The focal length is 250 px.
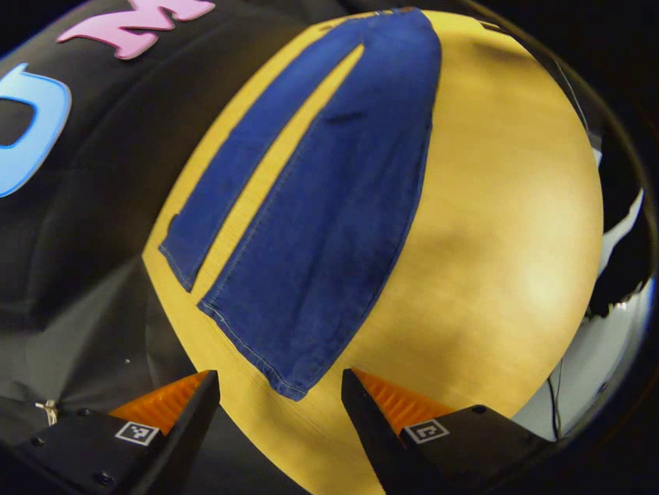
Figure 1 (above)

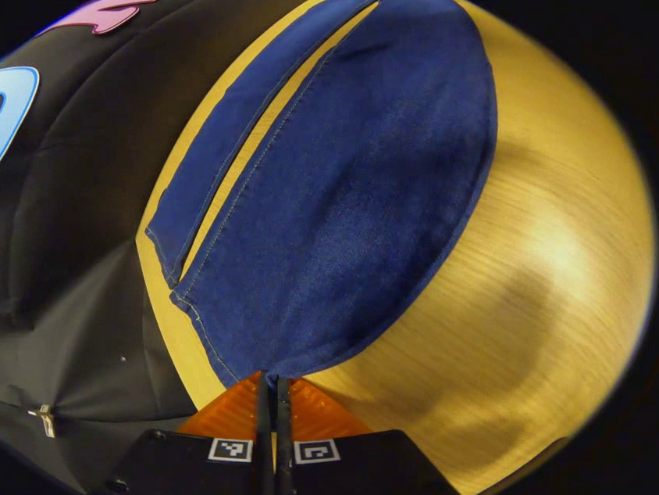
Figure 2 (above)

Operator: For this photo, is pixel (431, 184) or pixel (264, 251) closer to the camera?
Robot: pixel (431, 184)
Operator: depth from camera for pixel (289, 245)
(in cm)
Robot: 15.4 centimetres
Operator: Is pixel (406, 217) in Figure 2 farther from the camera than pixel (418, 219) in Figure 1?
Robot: no
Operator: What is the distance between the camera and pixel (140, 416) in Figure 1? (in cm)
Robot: 5.4 centimetres
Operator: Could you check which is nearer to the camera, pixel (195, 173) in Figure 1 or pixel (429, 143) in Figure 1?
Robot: pixel (429, 143) in Figure 1
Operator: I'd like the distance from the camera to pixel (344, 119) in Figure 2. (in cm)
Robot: 14.4 centimetres
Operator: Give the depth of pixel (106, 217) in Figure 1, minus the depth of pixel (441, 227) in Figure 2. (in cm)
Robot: 30.0 centimetres
